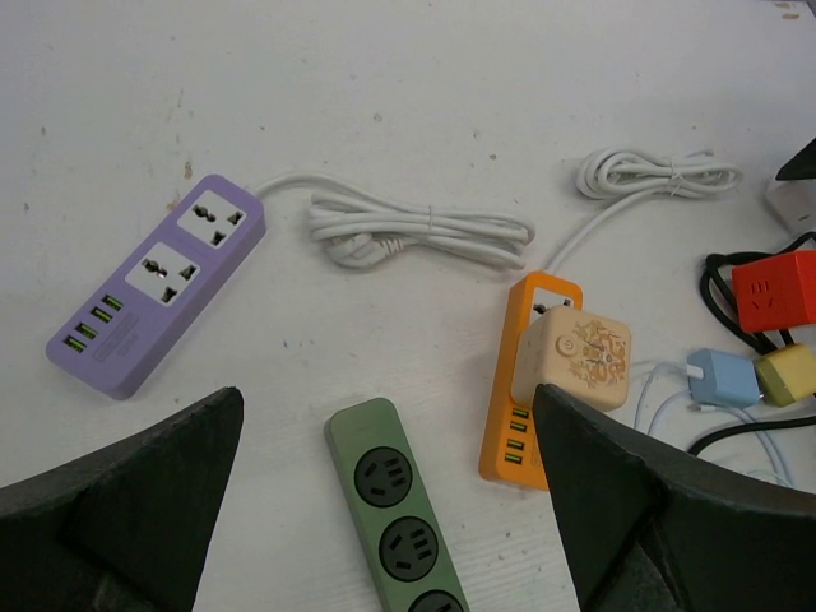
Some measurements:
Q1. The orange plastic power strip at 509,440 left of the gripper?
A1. Nope.

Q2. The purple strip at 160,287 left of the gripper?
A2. Yep.

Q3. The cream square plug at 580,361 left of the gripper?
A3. Nope.

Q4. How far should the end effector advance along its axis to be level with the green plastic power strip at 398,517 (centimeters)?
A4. 2.7 cm.

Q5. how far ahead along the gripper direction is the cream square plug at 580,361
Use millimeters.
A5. 95 mm.

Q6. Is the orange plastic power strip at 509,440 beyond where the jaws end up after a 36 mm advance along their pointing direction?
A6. Yep.

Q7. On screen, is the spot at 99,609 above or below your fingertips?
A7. Below.

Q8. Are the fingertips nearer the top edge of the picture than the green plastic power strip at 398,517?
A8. Yep.

